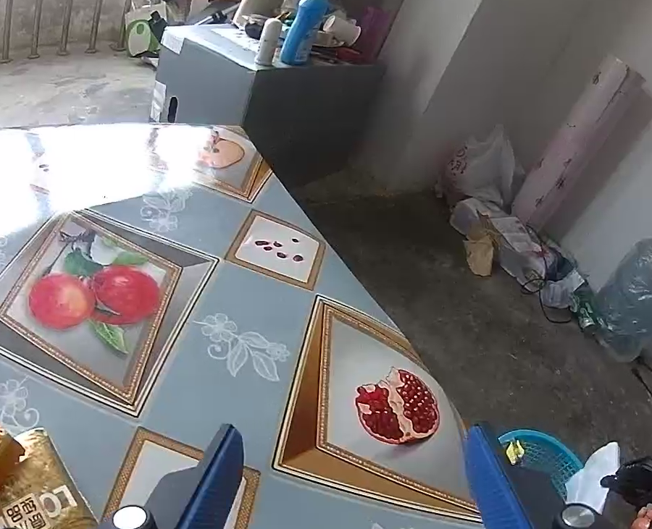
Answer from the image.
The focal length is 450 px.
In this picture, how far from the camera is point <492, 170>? It's about 1.462 m away.
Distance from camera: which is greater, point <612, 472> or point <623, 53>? I'd go with point <623, 53>.
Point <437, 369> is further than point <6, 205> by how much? I'd say 0.671 m.
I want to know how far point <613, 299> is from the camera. I'd estimate 1.241 m.
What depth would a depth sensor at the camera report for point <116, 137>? 0.383 m from the camera.
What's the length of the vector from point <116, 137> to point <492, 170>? They're about 1.345 m apart.
